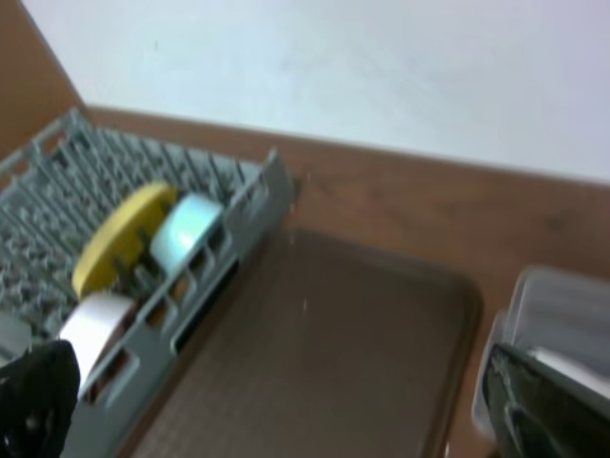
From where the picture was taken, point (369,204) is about 0.632 m away.
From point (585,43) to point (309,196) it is 0.390 m.
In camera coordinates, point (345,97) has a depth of 0.670 m.
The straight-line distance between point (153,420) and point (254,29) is 0.579 m.
